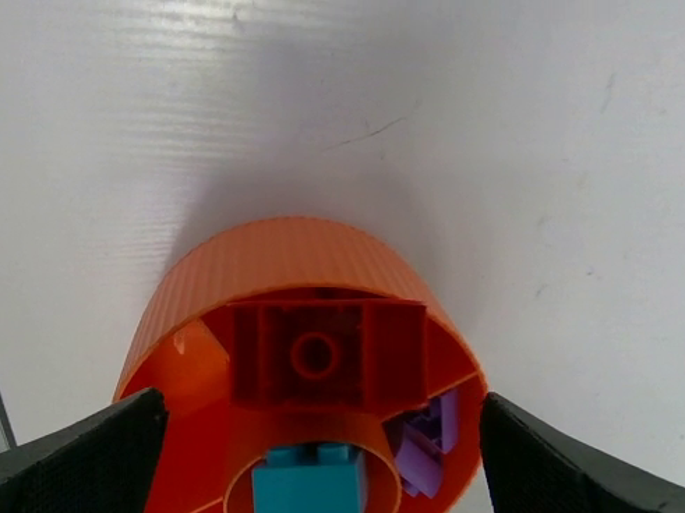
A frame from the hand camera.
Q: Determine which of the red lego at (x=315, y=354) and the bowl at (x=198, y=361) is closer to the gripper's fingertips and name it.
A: the red lego
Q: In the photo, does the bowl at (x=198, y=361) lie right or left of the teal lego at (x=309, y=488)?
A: left
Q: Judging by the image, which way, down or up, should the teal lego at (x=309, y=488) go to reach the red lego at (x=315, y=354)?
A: up
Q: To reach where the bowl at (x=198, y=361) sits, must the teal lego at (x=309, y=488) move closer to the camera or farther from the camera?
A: farther
